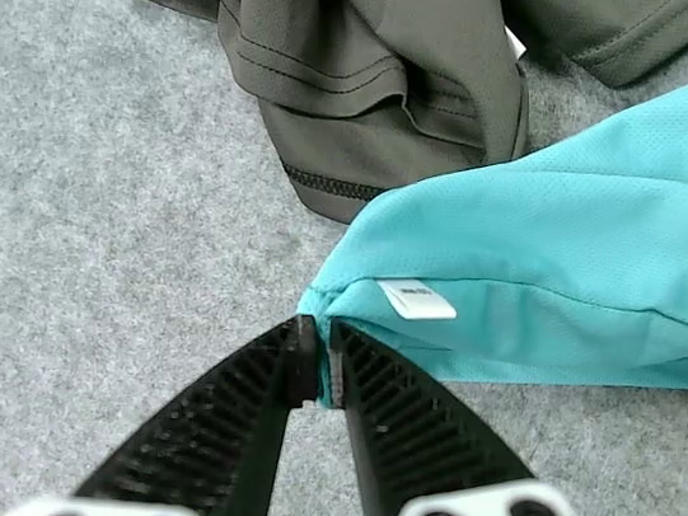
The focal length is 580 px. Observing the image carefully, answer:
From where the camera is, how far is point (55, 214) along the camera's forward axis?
26.9cm

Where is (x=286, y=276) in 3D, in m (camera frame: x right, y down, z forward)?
(-0.024, 0.008, 0.242)

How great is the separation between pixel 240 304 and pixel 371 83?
0.106m

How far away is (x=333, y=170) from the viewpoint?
224 millimetres

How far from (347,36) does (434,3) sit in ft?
0.141

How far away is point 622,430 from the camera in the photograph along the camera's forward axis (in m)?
0.210

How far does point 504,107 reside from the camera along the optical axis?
0.629 feet

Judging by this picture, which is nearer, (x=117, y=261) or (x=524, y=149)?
(x=524, y=149)

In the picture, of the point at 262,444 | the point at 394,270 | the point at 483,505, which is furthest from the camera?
the point at 394,270

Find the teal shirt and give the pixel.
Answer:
(585, 271)

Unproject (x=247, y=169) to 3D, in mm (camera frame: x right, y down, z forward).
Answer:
(-42, -38, 247)

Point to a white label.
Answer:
(416, 303)

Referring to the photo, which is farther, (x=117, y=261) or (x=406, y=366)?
(x=117, y=261)

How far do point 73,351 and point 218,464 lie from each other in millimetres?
204

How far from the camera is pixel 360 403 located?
0.104 metres

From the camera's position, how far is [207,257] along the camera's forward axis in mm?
250

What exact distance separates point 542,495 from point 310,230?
0.567 ft

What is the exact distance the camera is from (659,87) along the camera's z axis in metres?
0.209

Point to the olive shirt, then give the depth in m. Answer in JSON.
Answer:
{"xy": [382, 55], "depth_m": 0.218}

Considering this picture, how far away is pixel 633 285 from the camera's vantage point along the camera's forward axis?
0.155 metres
